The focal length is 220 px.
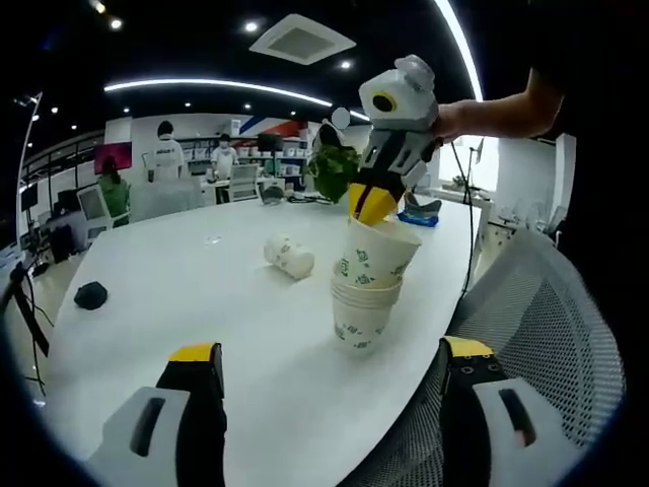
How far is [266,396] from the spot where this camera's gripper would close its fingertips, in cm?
12.4

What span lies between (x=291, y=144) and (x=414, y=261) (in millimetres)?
5984

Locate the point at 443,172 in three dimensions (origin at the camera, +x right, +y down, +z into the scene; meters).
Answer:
(2.741, -1.684, 4.430)

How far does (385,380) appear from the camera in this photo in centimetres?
19.0

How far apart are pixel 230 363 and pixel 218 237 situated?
473 mm

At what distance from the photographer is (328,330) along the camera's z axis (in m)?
0.269

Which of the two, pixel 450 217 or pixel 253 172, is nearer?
pixel 450 217

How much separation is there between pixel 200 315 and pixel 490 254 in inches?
137.65

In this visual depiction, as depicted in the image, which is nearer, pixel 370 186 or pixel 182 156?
pixel 370 186

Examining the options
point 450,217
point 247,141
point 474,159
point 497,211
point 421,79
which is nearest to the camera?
point 421,79

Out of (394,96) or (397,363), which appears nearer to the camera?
(394,96)

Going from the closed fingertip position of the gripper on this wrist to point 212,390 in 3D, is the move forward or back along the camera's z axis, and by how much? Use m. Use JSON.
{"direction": "back", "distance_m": 0.063}

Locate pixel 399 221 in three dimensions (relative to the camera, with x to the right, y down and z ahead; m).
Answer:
(0.290, -0.090, 0.858)

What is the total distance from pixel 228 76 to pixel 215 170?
1.925 m

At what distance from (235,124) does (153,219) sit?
4.953 meters

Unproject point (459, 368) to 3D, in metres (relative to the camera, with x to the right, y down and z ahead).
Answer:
(0.055, 0.053, 0.066)

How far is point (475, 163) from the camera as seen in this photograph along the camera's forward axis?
249.3 cm

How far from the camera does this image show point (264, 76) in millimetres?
3093

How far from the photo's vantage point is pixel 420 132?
0.197 meters

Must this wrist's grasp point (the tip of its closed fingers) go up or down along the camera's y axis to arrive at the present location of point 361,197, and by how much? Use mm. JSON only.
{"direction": "up", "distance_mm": 99}

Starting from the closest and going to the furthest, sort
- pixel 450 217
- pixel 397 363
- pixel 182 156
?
1. pixel 397 363
2. pixel 450 217
3. pixel 182 156

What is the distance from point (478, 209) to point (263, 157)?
4707 mm

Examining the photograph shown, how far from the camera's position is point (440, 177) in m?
4.505

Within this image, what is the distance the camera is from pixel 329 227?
0.718 m

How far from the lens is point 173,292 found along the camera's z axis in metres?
0.306

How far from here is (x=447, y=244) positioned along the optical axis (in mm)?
619

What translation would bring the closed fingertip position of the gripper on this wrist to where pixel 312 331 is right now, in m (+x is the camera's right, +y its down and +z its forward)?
(-0.019, 0.065, 0.141)
